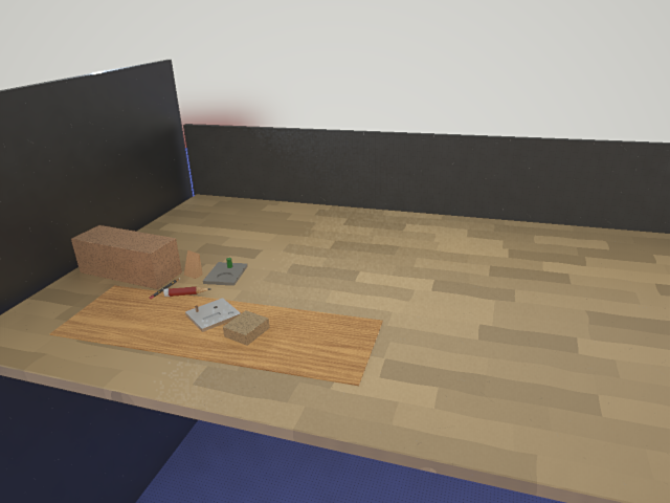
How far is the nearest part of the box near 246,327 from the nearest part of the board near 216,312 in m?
0.022 m
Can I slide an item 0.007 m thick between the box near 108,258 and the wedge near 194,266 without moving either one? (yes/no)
yes
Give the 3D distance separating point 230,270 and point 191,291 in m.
0.133 m
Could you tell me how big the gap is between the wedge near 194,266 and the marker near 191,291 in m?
0.073 m
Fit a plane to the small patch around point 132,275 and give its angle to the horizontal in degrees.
90 degrees
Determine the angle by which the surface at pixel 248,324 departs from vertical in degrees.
89 degrees
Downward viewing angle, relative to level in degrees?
26 degrees
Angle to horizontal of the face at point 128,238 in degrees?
0 degrees
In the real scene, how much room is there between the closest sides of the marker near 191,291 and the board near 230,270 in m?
0.041 m
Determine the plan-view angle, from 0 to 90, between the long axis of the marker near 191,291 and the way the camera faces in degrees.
84 degrees
